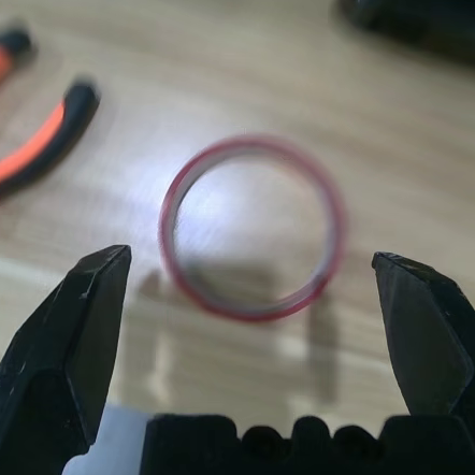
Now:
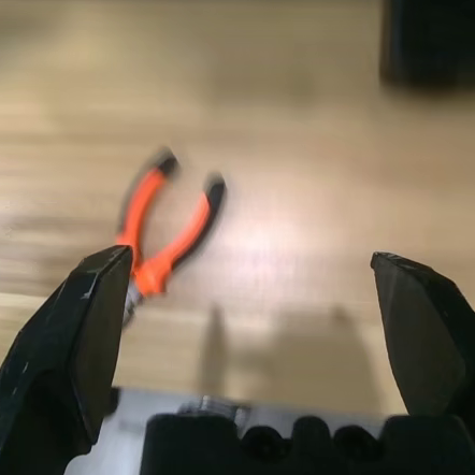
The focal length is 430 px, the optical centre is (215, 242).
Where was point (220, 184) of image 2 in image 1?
[88, 93]
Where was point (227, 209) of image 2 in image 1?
[91, 128]
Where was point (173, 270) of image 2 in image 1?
out of view
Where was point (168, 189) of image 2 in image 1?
[13, 82]
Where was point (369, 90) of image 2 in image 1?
[316, 16]
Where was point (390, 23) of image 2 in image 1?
out of view
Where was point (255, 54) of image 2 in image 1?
out of view
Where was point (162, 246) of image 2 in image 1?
out of view
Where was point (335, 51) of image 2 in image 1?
out of view
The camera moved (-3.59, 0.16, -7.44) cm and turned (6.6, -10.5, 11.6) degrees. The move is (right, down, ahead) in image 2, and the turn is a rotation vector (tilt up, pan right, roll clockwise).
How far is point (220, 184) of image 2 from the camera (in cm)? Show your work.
Match in image 1: (88, 93)
Lens distortion: small
With the camera's turn undone = (88, 93) rotated by (-6.6, 10.5, -11.6) degrees = (152, 170)
Disparity in x = 152 - 220 = -68 px
Pixels from centre = 152 - 215 = -63 px
Depth = (focal length × move right - pixels from centre × move ahead) / disparity = (430 × (-3.59) - (-63) × (-7.44)) / (-68) = (-1543.7 - 468.72) / (-68) = -2012.42 / (-68) = 29.6 cm
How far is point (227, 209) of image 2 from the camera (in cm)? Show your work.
Match in image 1: (91, 128)
Lens distortion: small
With the camera's turn undone = (91, 128) rotated by (-6.6, 10.5, -11.6) degrees = (160, 201)
Disparity in x = 160 - 227 = -67 px
Pixels from centre = 160 - 215 = -55 px
Depth = (focal length × move right - pixels from centre × move ahead) / disparity = (430 × (-3.59) - (-55) × (-7.44)) / (-67) = (-1543.7 - 409.2) / (-67) = -1952.9 / (-67) = 29.1 cm
